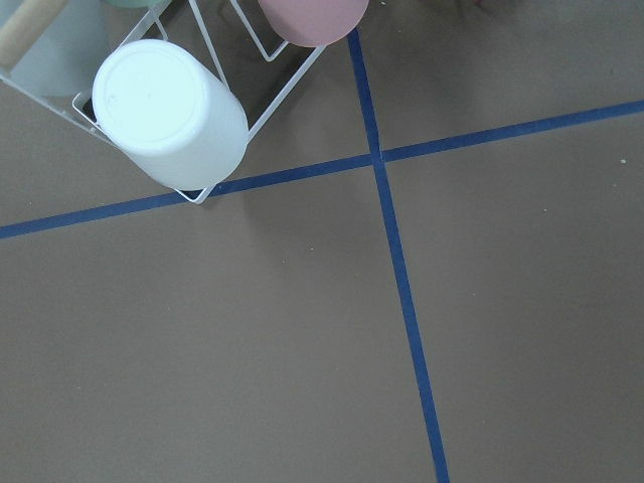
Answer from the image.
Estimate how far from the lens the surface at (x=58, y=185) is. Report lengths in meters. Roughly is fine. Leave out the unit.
0.39
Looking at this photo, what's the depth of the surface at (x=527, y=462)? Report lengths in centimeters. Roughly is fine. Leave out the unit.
38
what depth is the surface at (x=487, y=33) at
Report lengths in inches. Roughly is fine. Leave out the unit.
15
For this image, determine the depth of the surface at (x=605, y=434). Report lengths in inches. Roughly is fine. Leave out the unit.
15
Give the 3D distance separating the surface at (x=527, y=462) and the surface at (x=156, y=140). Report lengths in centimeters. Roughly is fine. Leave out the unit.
37
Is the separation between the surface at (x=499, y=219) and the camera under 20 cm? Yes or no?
no
